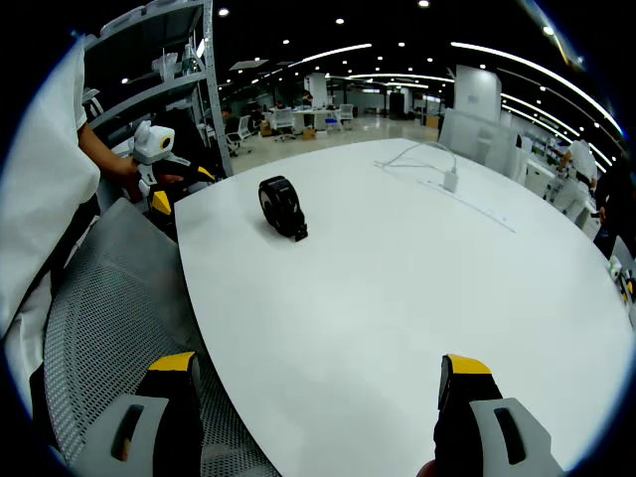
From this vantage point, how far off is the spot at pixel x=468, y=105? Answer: 2.554 metres
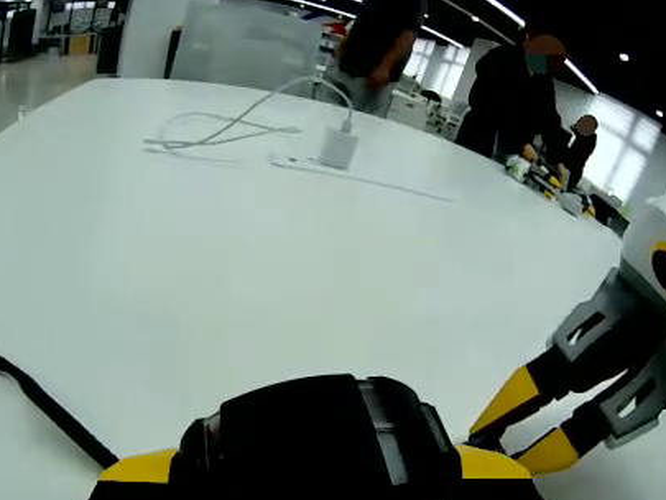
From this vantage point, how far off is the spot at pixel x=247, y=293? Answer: 0.227 metres
